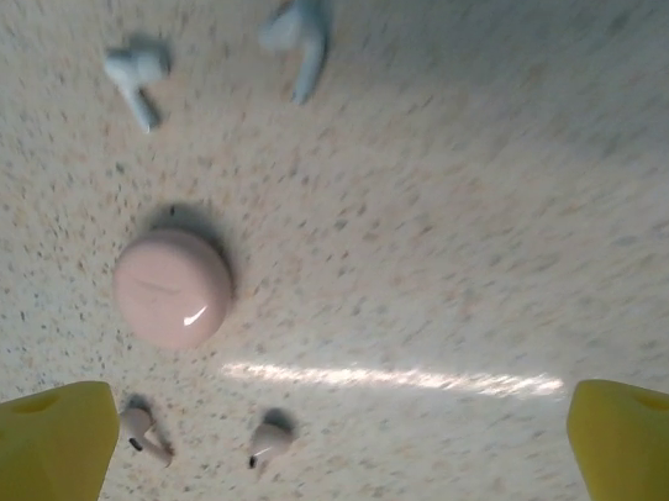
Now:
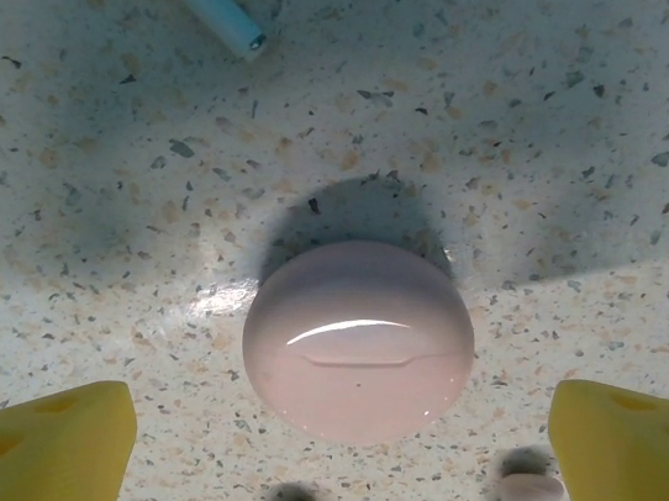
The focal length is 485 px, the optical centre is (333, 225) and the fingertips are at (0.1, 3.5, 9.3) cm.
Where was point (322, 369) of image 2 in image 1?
[140, 285]
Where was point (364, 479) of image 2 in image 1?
[181, 404]
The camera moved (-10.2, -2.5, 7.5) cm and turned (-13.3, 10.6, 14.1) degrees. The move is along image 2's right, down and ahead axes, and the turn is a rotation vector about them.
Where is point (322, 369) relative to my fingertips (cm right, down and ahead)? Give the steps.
Match in image 1: (140, 285)
Lens distortion: small
Without the rotation = (140, 285) rotated by (13.3, -10.6, -14.1) degrees = (39, 234)
Shift in x = 39 - 322 = -283 px
Pixels from centre = 39 - 333 = -294 px
Depth = (focal length * move right - pixels from centre * move ahead) / shift = (485 * (-10.2) - (-294) * 7.5) / (-283) = (-4947 - (-2205)) / (-283) = -2742 / (-283) = 9.7 cm
Right of the camera = (x - centre x) * depth / focal length = (322 - 333) * 9.7 / 485 = -0.2 cm
Down from the camera = (y - centre y) * depth / focal length = (369 - 225) * 9.7 / 485 = 2.9 cm
From the fingertips = (right, down, depth) - fingertips = (-0.2, 2.9, 9.7) - (0.1, 3.5, 9.3) = (-0.3, -0.6, 0.4) cm
Between the fingers? maybe
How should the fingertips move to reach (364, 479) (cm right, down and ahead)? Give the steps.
Match in image 1: (181, 404)
Lens distortion: small
Without the rotation = (181, 404) rotated by (13.3, -10.6, -14.1) degrees = (126, 335)
Shift in x = 126 - 364 = -238 px
Pixels from centre = 126 - 333 = -207 px
Depth = (focal length * move right - pixels from centre * move ahead) / shift = (485 * (-10.2) - (-207) * 7.5) / (-238) = (-4947 - (-1552.5)) / (-238) = -3394.5 / (-238) = 14.3 cm
Right of the camera = (x - centre x) * depth / focal length = (364 - 333) * 14.3 / 485 = 0.9 cm
Down from the camera = (y - centre y) * depth / focal length = (479 - 225) * 14.3 / 485 = 7.5 cm
From the fingertips = (right, down, depth) - fingertips = (0.9, 7.5, 14.3) - (0.1, 3.5, 9.3) = (0.8, 4.0, 5.0) cm
Between the fingers? no
